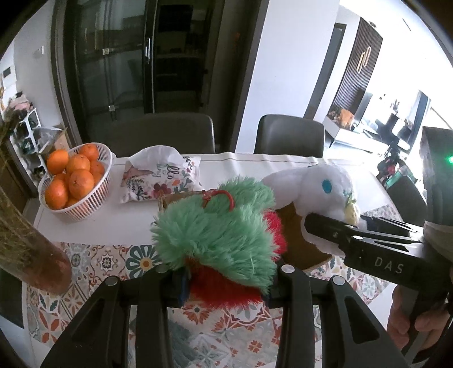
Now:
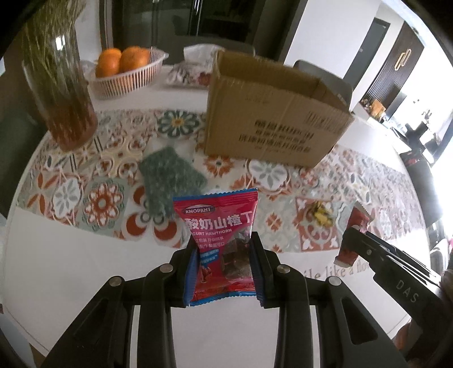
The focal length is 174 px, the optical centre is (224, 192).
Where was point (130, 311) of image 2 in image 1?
on the gripper
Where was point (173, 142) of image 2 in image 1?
hidden
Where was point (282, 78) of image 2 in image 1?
hidden
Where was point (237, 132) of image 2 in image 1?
hidden
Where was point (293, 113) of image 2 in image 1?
hidden
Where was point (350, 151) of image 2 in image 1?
hidden
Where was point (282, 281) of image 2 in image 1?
on the gripper
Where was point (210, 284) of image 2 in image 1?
moved
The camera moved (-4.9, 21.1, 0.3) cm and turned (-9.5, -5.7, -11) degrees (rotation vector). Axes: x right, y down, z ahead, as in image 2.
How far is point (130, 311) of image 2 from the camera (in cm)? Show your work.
Same point in image 1: it moves with the camera, so can't triangulate
Depth: about 5.8 cm
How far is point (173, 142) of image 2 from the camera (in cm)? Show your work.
Same point in image 1: hidden, so can't triangulate
Depth: about 30.9 cm
